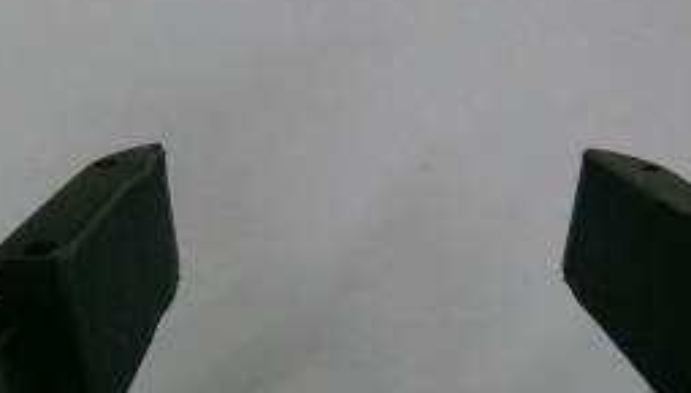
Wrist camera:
sensor-to-pixel (x=378, y=239) distance: 6 inches
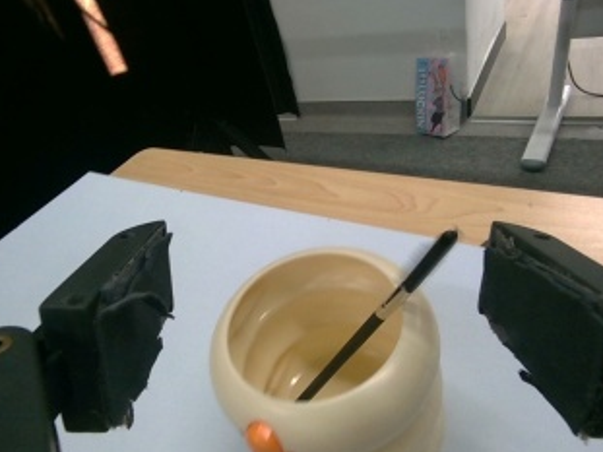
sensor-to-pixel (x=223, y=90) distance: 56 inches
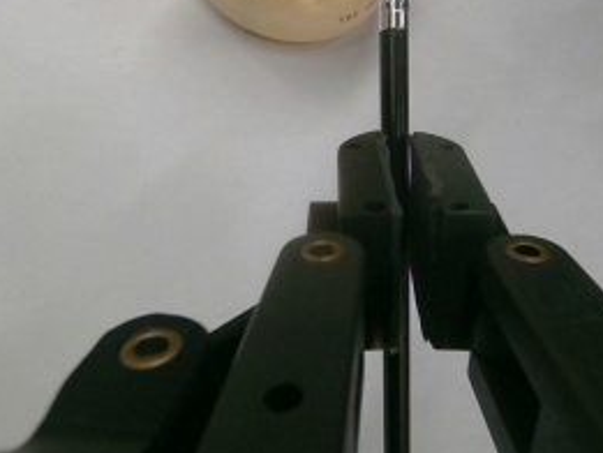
sensor-to-pixel (x=56, y=128) distance: 9 inches
